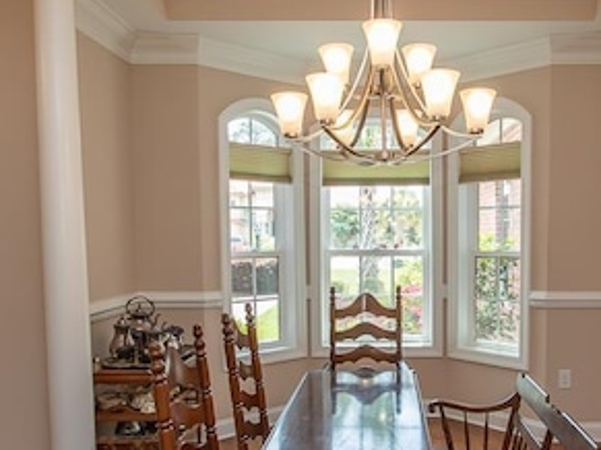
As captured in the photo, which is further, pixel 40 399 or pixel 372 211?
pixel 372 211

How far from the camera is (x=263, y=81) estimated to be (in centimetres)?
475

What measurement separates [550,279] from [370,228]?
1.48 metres

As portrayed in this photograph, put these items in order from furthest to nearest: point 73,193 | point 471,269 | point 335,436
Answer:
1. point 471,269
2. point 73,193
3. point 335,436

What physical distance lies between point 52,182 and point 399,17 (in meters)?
2.16

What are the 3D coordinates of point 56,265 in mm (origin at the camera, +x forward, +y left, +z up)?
(3140, 1113, -202)

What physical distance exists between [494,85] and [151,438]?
127 inches

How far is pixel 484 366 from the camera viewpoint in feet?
15.0

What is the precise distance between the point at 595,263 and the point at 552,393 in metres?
0.94

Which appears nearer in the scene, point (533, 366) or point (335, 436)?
point (335, 436)

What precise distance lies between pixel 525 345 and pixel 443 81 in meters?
2.56

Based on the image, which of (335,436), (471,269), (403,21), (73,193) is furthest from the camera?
(471,269)

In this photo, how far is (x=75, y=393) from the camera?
10.4 ft

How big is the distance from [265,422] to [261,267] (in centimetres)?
220

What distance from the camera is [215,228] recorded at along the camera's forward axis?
4.47m

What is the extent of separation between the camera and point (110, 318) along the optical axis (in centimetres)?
397

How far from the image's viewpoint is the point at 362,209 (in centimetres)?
501

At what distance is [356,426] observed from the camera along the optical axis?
2310 millimetres

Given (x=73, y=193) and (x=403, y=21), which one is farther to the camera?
(x=403, y=21)

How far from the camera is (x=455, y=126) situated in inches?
192

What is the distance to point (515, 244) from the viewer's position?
14.6 feet

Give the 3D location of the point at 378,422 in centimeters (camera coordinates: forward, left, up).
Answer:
(235, -30, -76)

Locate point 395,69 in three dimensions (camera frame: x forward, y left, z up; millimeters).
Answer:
(2499, -378, 597)
